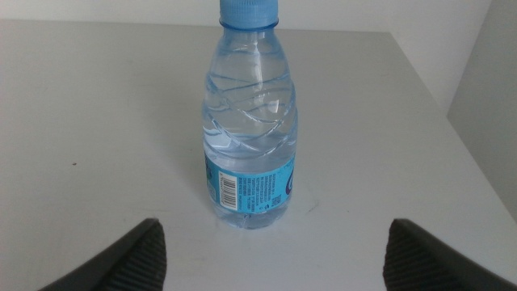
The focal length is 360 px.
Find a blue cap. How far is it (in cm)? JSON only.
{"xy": [246, 14], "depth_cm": 19.1}
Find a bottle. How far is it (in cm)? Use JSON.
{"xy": [250, 114], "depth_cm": 21.8}
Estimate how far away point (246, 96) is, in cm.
21.3
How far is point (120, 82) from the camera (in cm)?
44.9
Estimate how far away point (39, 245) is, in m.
0.265
